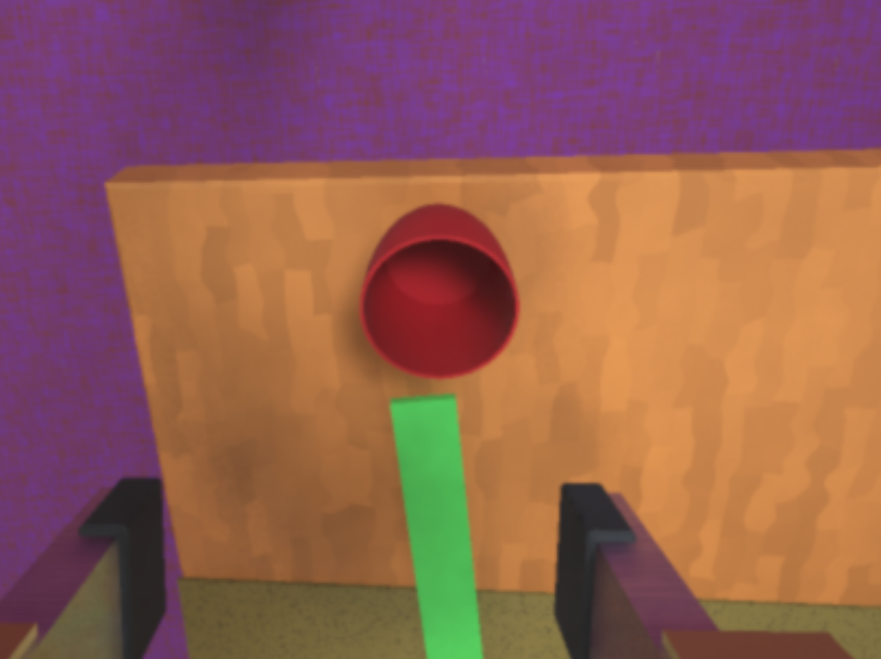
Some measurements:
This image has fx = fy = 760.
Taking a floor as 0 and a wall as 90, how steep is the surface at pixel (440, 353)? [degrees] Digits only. 87
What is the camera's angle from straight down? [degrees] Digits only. 28
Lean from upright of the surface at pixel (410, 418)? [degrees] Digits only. 90
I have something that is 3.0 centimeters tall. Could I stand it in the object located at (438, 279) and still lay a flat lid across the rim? yep
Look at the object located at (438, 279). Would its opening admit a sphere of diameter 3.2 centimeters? yep
